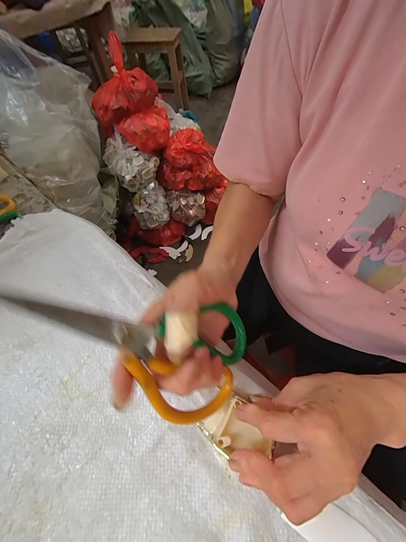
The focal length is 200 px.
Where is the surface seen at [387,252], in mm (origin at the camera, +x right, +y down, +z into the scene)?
(156, -16, 173)

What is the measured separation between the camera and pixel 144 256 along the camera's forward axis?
3.624 ft

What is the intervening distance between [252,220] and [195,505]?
291 millimetres

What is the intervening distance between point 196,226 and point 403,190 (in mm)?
1077

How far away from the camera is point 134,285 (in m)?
0.271

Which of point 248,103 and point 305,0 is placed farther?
point 248,103

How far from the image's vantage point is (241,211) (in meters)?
0.256

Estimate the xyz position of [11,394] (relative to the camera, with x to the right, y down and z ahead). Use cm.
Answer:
(-21.0, 13.5, 22.3)

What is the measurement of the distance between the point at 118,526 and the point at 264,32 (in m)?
0.434

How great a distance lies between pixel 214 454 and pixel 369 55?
333 millimetres

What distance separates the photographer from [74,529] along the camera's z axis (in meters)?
0.176

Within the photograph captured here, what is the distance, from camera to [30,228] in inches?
11.84

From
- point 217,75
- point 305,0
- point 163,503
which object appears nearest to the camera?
point 305,0

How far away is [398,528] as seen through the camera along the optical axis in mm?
171

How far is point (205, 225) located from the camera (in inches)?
47.63

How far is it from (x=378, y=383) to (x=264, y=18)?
31.9 cm

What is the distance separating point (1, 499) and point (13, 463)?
25 mm

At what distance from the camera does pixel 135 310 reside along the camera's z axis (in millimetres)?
257

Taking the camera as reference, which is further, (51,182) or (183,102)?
(183,102)

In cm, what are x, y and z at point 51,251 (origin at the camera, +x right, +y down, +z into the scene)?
(-21.5, -2.8, 29.0)

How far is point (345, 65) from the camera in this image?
14.0 cm

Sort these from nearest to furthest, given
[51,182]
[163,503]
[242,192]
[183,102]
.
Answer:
[163,503], [242,192], [51,182], [183,102]

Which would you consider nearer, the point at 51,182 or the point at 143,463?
the point at 143,463
